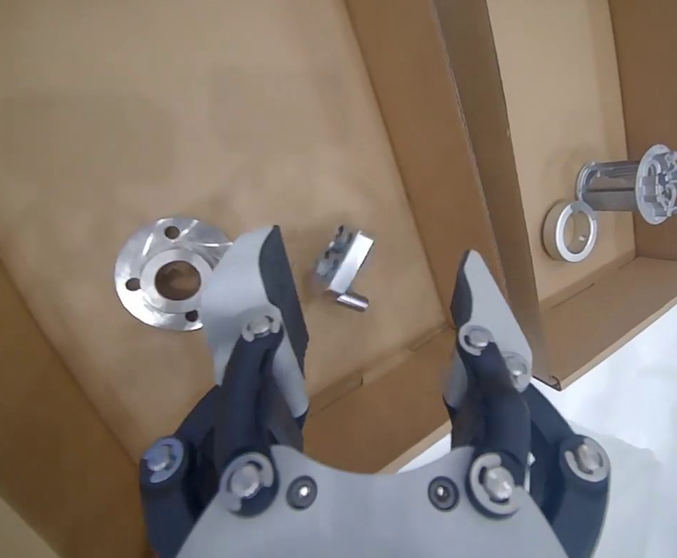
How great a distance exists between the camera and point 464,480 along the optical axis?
0.063 m

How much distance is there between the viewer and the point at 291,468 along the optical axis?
0.219 feet

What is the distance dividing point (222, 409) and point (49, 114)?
15.1cm

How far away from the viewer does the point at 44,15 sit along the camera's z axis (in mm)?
131

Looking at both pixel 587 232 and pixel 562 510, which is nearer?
pixel 562 510

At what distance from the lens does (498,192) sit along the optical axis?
0.172m

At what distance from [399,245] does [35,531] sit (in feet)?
0.665

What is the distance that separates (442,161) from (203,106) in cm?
12.6

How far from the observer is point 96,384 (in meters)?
0.167

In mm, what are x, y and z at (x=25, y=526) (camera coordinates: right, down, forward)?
(-101, 80, 108)

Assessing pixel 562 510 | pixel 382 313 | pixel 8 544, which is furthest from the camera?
pixel 382 313

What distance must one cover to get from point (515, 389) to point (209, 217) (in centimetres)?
15.1

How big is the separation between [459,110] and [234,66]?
0.113 meters

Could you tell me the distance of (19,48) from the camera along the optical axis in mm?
130

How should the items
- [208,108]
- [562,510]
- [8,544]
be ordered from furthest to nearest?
[208,108]
[8,544]
[562,510]

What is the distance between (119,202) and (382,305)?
152mm

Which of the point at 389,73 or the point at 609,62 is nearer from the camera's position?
the point at 389,73

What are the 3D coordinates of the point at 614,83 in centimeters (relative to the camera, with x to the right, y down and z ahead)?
(24.3, -17.2, 26.3)

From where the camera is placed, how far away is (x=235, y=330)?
100mm

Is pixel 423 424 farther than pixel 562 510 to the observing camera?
Yes

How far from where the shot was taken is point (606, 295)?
27.5cm

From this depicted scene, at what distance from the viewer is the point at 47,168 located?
0.142 m

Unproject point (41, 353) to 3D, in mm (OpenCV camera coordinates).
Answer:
(-129, 33, 149)
